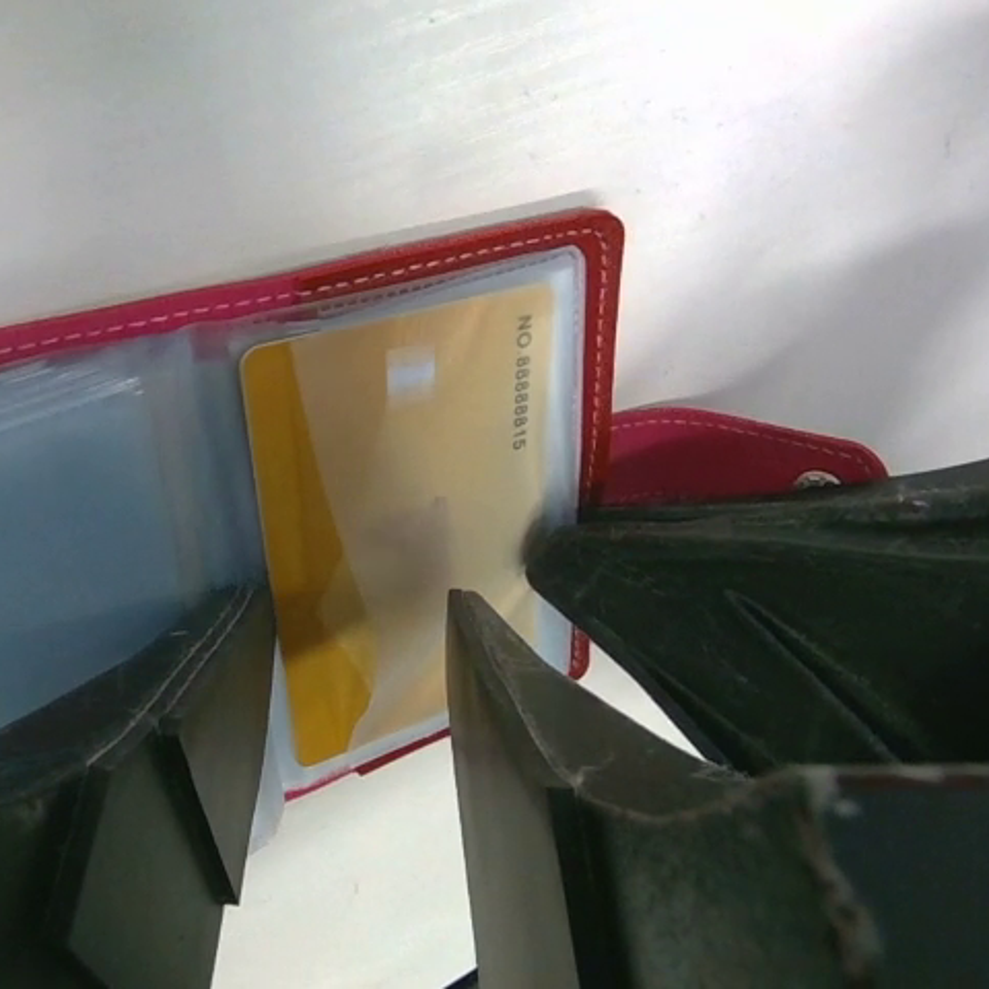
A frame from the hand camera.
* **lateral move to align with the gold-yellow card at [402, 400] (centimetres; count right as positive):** 0.8
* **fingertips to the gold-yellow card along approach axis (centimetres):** 2.4
